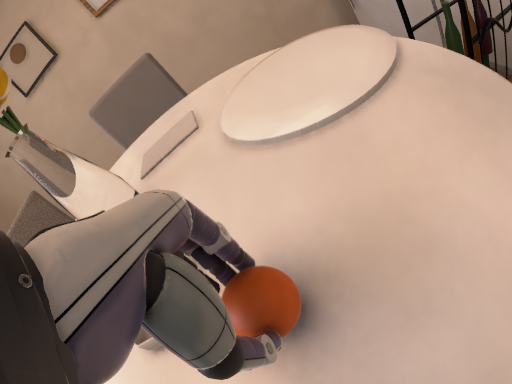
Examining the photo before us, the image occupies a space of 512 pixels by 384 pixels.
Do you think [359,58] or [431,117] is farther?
[359,58]

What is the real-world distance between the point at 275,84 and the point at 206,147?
0.531 feet

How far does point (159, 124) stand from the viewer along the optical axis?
76.7 cm

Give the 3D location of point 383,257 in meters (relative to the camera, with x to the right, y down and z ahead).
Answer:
(0.094, 0.048, 0.171)

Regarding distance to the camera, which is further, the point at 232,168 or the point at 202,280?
the point at 232,168

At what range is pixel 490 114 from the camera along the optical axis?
0.169m

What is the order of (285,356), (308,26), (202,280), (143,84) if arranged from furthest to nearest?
(308,26) → (143,84) → (285,356) → (202,280)

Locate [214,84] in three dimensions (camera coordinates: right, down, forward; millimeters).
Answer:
(-117, -303, 682)

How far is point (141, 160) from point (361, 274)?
627 millimetres

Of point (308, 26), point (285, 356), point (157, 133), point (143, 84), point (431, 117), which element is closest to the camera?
point (285, 356)

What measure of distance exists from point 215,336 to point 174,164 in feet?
1.463

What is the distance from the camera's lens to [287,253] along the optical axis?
0.735 feet

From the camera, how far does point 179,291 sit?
0.075 metres

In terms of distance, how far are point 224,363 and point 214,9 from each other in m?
2.234

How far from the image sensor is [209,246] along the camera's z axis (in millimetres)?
155

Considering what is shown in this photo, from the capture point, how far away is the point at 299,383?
0.481ft

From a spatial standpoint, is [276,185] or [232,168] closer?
[276,185]

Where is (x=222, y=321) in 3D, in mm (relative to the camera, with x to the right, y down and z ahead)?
(-12, 46, 84)

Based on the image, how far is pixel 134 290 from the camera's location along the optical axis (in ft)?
0.199

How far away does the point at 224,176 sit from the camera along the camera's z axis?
0.357 m

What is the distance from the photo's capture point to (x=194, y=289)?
79 millimetres

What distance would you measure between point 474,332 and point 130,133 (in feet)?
4.971

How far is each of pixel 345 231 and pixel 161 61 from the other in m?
2.098
